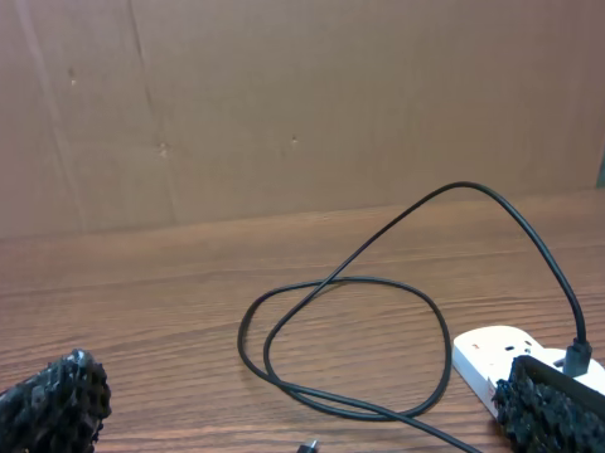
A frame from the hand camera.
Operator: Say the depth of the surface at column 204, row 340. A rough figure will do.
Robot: 39 centimeters
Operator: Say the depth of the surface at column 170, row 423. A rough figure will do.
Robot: 31 centimeters
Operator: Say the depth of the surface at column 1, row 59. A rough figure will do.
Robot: 55 centimeters
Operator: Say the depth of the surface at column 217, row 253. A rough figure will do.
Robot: 54 centimeters
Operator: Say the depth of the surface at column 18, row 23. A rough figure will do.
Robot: 53 centimeters
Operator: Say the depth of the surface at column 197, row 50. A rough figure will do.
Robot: 55 centimeters
